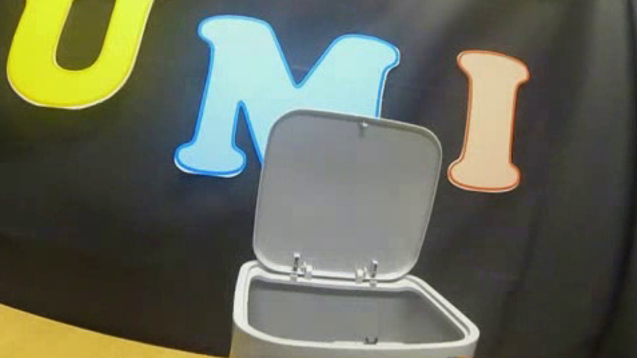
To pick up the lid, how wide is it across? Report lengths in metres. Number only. 0.200
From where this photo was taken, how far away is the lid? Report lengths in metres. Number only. 0.472
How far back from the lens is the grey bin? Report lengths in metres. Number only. 0.508
